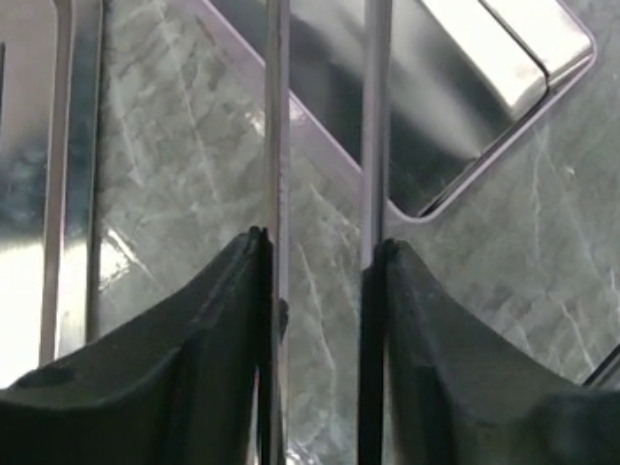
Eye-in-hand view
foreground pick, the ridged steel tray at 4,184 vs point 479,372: Point 479,372
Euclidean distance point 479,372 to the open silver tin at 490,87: 260mm
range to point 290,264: 303mm
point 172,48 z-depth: 307mm
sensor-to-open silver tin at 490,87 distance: 317mm
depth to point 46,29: 300mm
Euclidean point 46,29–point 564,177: 244mm
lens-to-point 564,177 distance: 320mm
